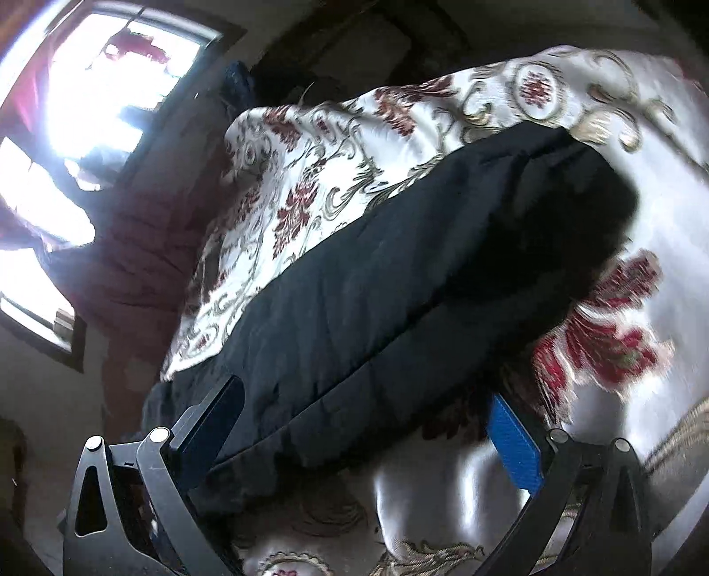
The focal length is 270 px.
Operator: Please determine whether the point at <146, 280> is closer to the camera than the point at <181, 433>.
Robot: no
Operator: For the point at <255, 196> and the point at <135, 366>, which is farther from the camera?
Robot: the point at <135, 366>
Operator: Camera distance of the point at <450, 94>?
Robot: 0.177 metres
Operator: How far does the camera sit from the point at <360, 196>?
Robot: 0.229 metres
